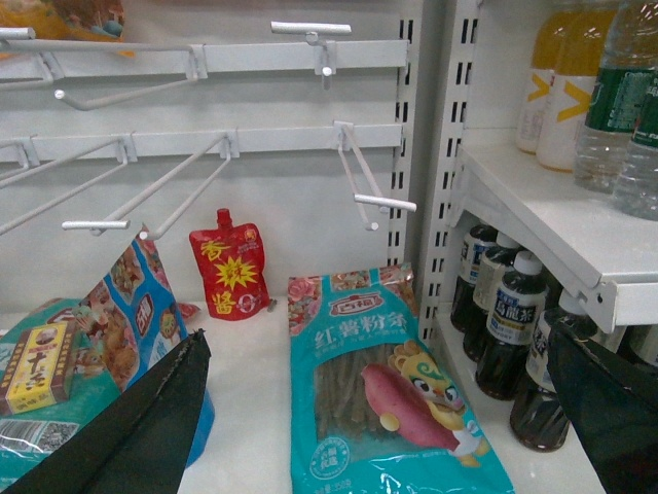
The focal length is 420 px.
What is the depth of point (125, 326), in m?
0.341
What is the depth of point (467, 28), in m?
0.518
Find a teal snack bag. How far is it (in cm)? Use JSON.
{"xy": [385, 422], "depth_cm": 41.7}
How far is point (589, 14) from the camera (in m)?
0.417
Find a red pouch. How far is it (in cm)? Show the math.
Location: (229, 252)
Opposite edges: (200, 272), (264, 255)
Size in the image = √((264 − 200)² + (272 − 255)²) = 66 px
Physical size ≈ 9.4 cm
Distance = focal length × physical size / size in the image = 420 × 9.4 / 66 = 59.8 cm
